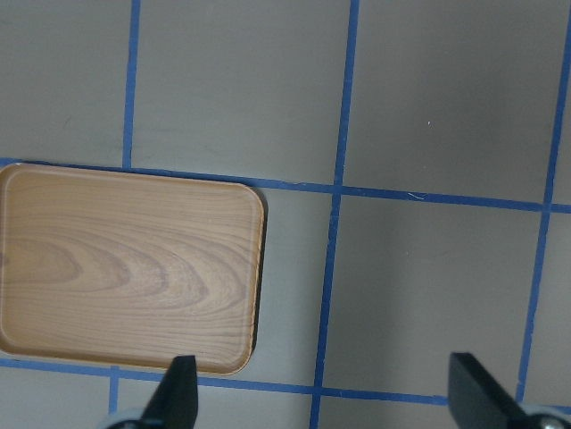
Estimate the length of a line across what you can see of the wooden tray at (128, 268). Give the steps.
Actual span ≈ 22.5 cm
Opposite edges: (116, 363), (134, 174)
Apparent span = sqrt((134 - 116)^2 + (363 - 174)^2) = 190 px
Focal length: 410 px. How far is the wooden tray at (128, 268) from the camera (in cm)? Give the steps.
Depth = focal length * actual span / apparent span = 410 * 22.5 / 190 = 48.6 cm
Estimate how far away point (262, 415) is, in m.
0.498
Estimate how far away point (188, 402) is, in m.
0.137
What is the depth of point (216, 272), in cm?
48.4
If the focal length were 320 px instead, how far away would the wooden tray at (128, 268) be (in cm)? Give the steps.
Depth = focal length * actual span / apparent span = 320 * 22.5 / 190 = 37.9 cm
